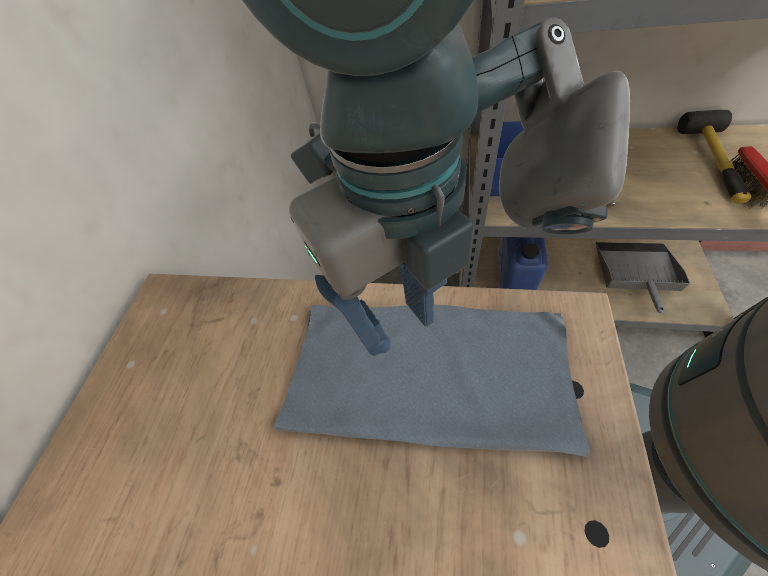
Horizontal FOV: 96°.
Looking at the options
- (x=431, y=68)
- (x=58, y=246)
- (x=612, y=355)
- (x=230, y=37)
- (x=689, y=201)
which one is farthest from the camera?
(x=689, y=201)

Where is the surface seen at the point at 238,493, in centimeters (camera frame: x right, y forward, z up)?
(-14.2, 33.5, -20.0)

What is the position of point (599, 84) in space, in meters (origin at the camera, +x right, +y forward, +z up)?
(0.095, 0.152, 0.090)

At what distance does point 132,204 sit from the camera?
0.491 m

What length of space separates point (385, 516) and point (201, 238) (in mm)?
553

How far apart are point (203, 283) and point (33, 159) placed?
0.214 meters

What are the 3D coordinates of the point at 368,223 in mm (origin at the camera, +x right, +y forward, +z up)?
(-7, 165, 31)

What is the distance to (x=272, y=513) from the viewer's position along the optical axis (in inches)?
12.69

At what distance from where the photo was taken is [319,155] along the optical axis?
21.2 cm

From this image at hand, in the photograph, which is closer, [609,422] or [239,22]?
[609,422]

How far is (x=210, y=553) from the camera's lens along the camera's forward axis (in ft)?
1.022

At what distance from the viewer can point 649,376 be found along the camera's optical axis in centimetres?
117.2

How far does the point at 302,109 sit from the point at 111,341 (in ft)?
2.792

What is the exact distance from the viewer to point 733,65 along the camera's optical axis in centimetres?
86.8

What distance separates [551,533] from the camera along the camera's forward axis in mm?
290

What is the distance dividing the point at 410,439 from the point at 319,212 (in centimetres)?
25.3

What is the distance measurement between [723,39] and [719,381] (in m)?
0.911

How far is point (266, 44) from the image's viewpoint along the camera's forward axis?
0.822 m

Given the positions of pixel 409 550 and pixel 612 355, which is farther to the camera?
pixel 612 355

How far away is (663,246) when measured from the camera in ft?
4.330

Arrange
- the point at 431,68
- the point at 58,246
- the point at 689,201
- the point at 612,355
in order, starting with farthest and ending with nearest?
the point at 689,201 → the point at 58,246 → the point at 612,355 → the point at 431,68

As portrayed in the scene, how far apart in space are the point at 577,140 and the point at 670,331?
146.3cm
